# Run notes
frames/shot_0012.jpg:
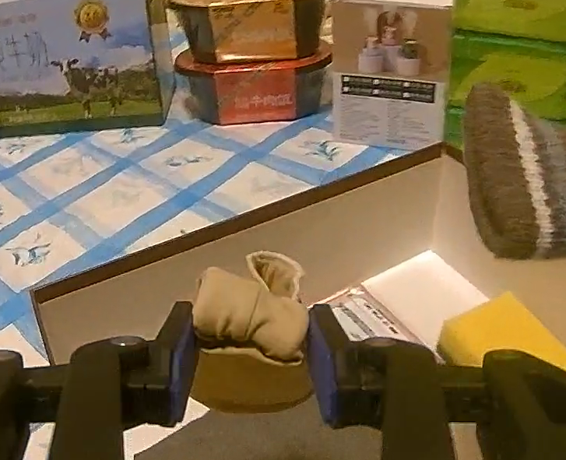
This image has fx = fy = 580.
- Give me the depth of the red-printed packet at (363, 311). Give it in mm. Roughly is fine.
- Roughly 471 mm from the viewpoint.
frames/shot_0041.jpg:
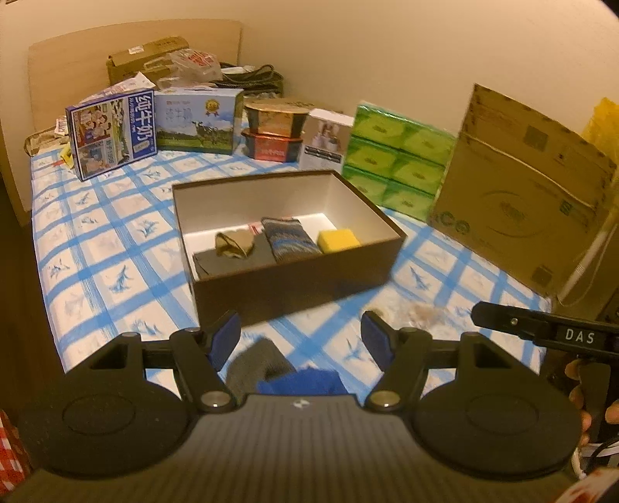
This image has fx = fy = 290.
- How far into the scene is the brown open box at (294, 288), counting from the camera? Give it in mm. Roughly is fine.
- That's 400 mm.
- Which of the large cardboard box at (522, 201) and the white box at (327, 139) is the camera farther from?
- The white box is further.
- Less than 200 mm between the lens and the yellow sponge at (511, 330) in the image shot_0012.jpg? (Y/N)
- N
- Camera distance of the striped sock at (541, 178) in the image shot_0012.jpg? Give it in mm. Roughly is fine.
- 178 mm, roughly.
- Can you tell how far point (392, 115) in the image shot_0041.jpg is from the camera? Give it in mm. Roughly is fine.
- Its depth is about 634 mm.
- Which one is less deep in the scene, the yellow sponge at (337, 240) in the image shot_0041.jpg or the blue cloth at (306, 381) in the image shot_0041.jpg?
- It looks like the blue cloth is nearer.
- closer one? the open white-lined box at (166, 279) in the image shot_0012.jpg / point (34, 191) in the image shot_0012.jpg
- It looks like the open white-lined box at (166, 279) in the image shot_0012.jpg is nearer.
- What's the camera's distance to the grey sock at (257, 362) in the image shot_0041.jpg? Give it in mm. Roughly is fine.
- Its depth is about 310 mm.
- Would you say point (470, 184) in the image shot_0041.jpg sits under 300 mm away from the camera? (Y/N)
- N
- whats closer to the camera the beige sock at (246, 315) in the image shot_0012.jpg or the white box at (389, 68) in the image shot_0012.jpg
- The beige sock is closer.
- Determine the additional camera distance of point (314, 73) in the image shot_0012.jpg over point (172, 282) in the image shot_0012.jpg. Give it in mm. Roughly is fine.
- 317 mm behind.
